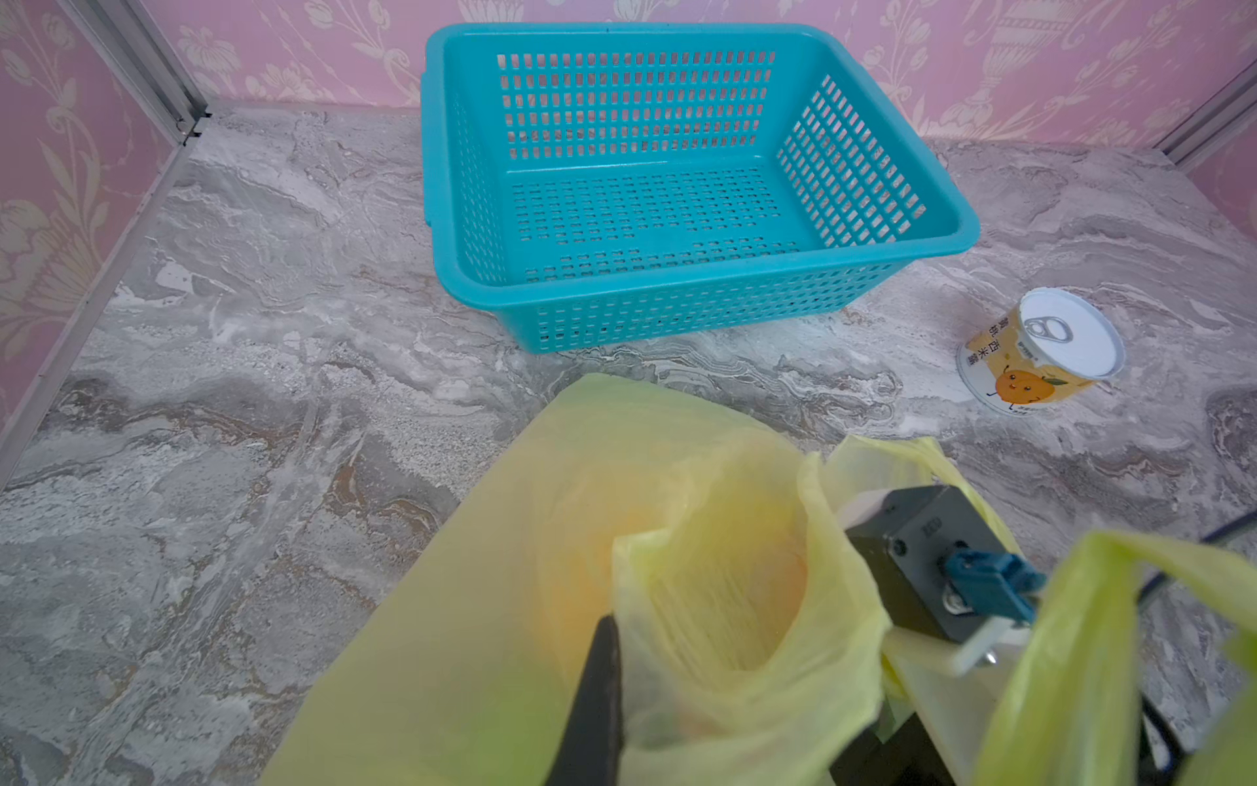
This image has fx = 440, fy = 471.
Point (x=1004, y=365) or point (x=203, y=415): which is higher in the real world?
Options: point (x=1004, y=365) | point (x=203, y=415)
point (x=1004, y=365)
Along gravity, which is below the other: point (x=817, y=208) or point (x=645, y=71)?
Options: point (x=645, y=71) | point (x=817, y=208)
point (x=817, y=208)
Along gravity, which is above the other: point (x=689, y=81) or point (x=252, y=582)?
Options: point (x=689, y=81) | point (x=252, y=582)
point (x=689, y=81)
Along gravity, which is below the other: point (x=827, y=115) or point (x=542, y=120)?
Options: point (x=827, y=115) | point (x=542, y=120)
point (x=542, y=120)
